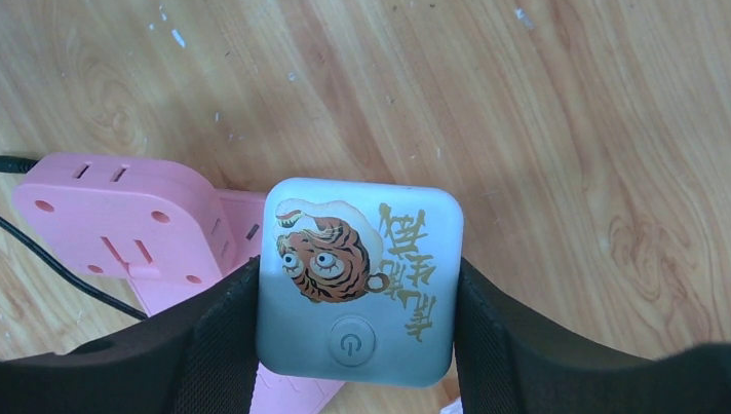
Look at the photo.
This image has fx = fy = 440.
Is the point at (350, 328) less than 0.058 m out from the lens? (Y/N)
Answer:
N
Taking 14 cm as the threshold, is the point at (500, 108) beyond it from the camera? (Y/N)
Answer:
Y
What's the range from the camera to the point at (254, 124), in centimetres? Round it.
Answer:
21 cm
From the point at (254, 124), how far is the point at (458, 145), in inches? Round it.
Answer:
4 in
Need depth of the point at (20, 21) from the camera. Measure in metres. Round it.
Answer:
0.21 m
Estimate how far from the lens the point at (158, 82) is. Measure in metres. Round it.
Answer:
0.21 m
